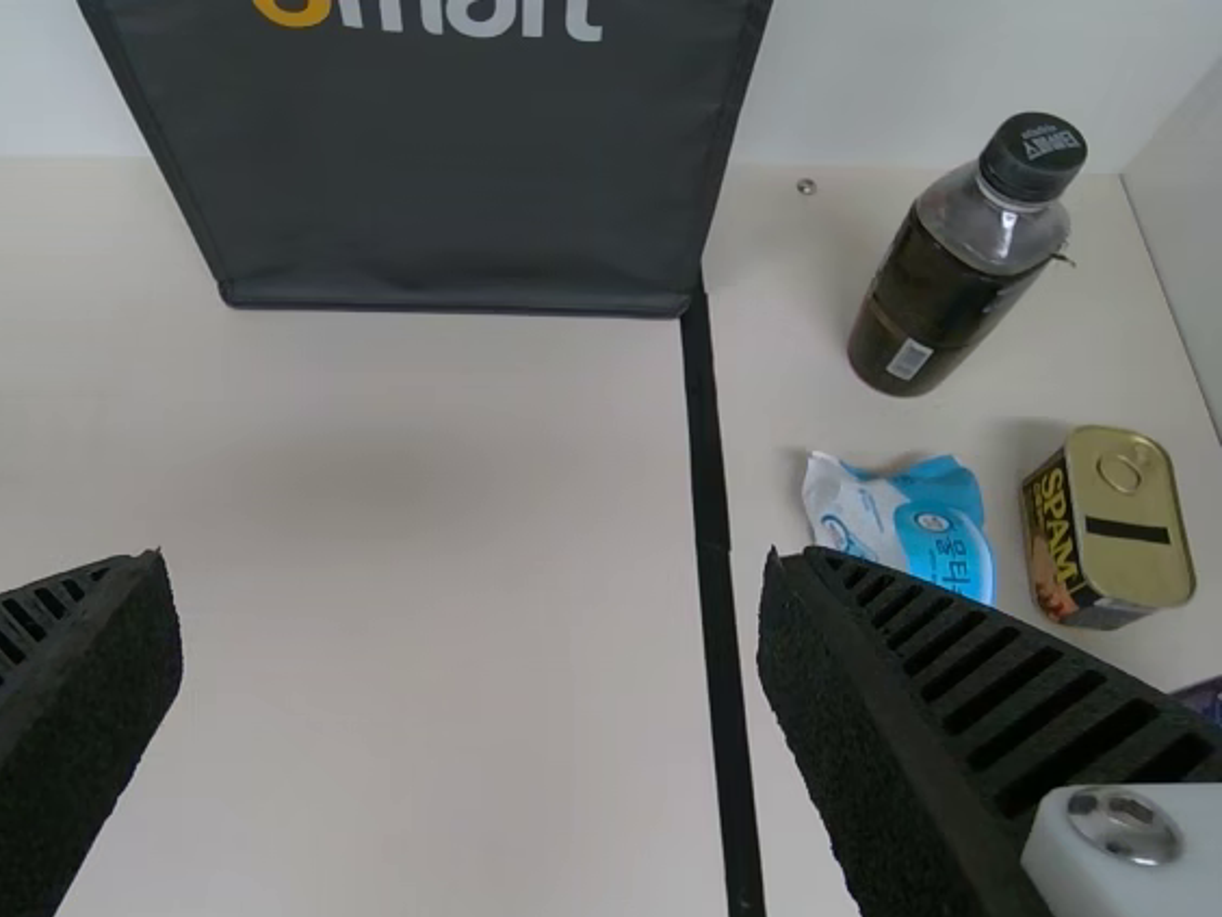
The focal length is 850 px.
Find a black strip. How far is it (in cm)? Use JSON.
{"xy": [720, 649], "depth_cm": 45.5}
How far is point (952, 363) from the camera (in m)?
0.498
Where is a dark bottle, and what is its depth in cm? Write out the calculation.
Pixel: (956, 261)
Edges: (854, 368), (1080, 135)
Span in the image = √((1080 − 854)² + (368 − 135)²) = 325 px
Physical span ≈ 17.0 cm
Depth = focal length × physical span ÷ span in the image = 850 × 17.0 ÷ 325 = 44.5 cm
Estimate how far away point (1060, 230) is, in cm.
41.8
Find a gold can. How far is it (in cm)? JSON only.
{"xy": [1108, 530], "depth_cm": 44.2}
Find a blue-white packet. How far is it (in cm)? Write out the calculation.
Pixel: (902, 521)
Edges: (805, 473), (987, 537)
Span in the image = √((987 − 805)² + (537 − 473)²) = 193 px
Physical span ≈ 9.6 cm
Depth = focal length × physical span ÷ span in the image = 850 × 9.6 ÷ 193 = 42.3 cm
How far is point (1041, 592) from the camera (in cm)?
46.8
